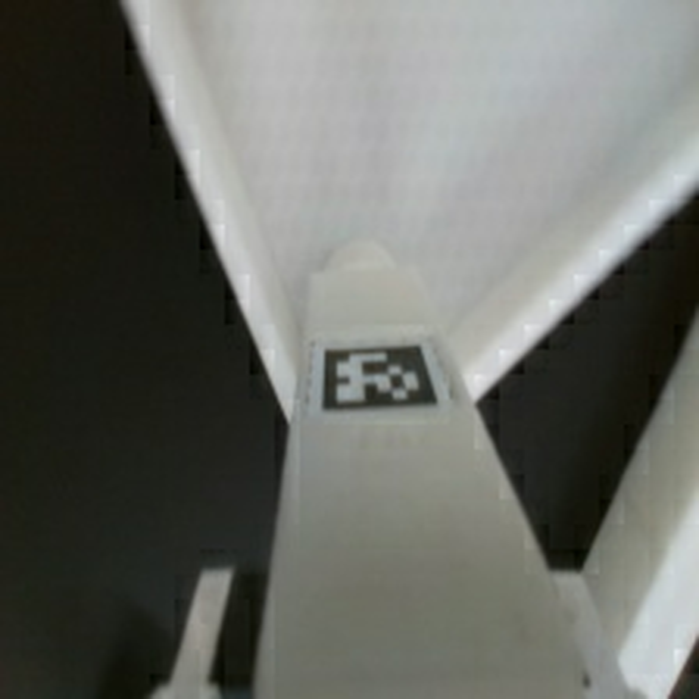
Checking: how far is point (606, 279) from my camera right now? Reply in plain English. -> It's about 174mm away.
Say the depth of point (82, 447). Reply in plain English. -> The camera is 182mm from point (82, 447).
please estimate depth for point (260, 254)
Reply in plain English. -> The depth is 162mm.
Would you say point (575, 132) sits under 250mm away from the camera? Reply YES or NO. -> YES
